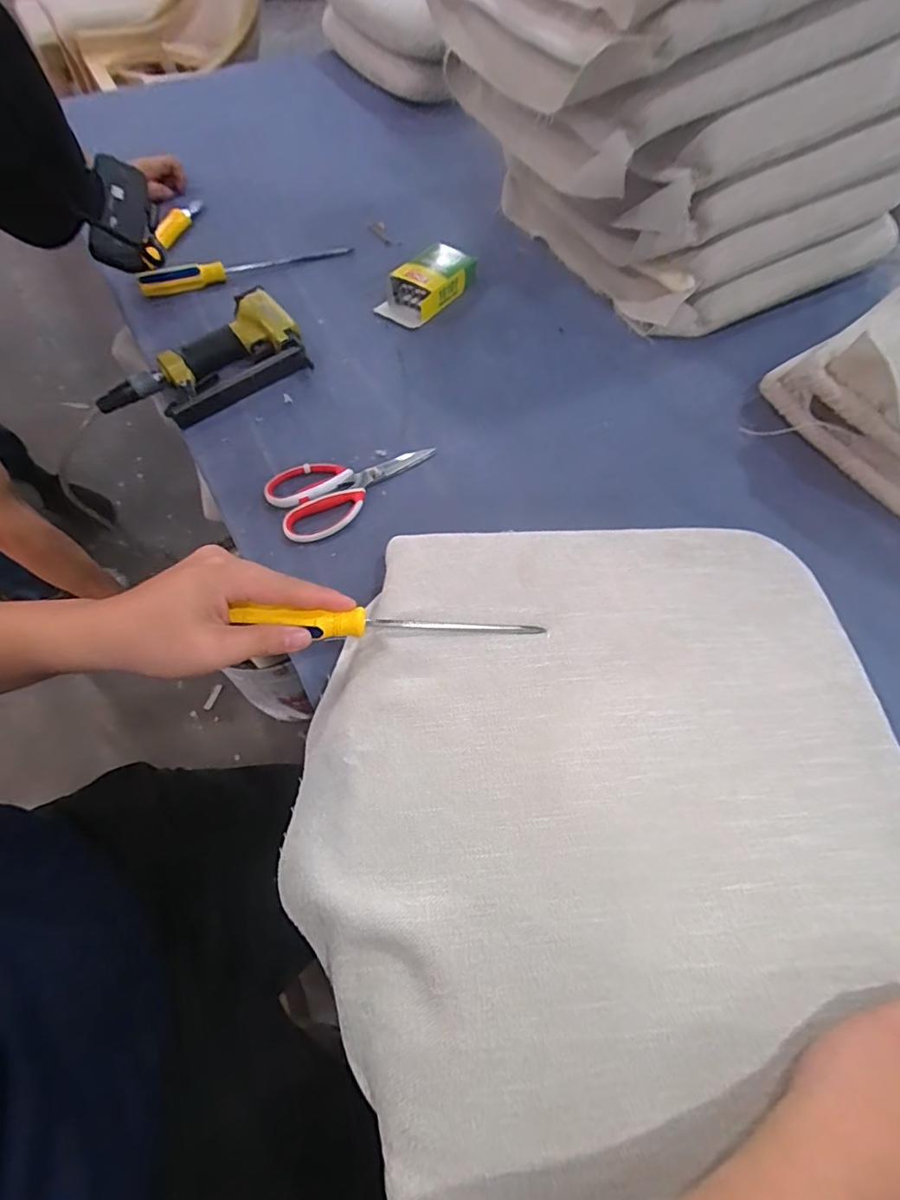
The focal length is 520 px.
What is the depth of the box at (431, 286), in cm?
74.0
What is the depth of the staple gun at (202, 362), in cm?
64.0
